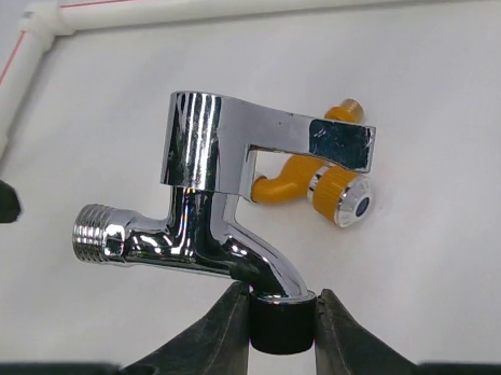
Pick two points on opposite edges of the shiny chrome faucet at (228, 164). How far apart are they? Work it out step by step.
Physical size ≈ 5.3 cm
Endpoints: (205, 273), (242, 100)
Size in the image = sqrt((242 - 205)^2 + (273 - 100)^2) = 177 px
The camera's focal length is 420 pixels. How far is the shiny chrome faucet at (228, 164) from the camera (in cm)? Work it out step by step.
Distance = focal length * physical size / size in the image = 420 * 5.3 / 177 = 12.6 cm
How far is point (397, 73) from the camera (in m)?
0.355
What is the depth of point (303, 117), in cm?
13.2
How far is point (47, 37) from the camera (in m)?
0.444
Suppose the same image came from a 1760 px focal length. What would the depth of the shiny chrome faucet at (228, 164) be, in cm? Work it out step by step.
Distance = focal length * physical size / size in the image = 1760 * 5.3 / 177 = 52.7 cm
